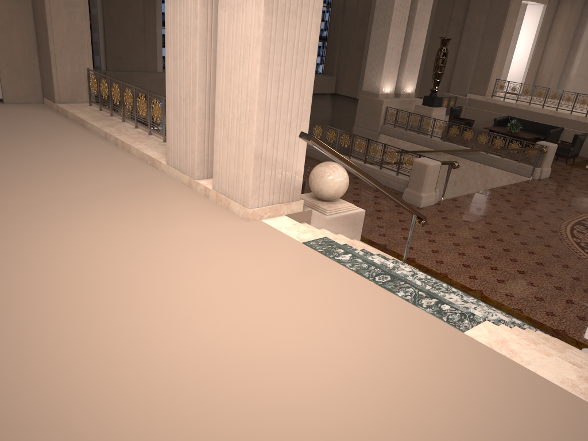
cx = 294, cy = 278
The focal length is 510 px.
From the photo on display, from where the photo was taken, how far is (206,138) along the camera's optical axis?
569 centimetres

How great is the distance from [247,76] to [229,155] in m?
0.83

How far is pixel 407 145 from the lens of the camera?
14.7 m

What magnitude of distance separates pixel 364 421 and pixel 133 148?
546cm

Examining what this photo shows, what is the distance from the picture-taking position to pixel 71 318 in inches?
131

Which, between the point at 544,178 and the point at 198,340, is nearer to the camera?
the point at 198,340

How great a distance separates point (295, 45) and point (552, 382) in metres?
3.58

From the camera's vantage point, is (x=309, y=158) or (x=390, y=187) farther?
(x=309, y=158)

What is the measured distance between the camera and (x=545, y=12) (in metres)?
19.3

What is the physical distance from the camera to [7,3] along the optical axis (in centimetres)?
839

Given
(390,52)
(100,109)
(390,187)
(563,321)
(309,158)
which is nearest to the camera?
(563,321)

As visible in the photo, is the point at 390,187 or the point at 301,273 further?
the point at 390,187

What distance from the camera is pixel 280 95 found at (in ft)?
15.8

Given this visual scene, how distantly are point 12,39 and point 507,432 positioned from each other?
9715mm

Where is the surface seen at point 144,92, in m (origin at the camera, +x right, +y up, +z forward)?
(-5.00, 6.24, 16.99)

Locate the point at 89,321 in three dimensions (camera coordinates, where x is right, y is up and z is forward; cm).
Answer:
(-135, -28, 333)

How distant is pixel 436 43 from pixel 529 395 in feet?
60.7

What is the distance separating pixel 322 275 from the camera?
4.28 meters

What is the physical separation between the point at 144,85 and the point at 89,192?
1296 cm

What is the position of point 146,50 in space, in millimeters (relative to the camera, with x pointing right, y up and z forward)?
(-4909, 7561, 16795)

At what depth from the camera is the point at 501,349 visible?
11.6 feet

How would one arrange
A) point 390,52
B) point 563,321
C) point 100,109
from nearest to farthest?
1. point 563,321
2. point 100,109
3. point 390,52

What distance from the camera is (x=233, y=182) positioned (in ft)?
17.3
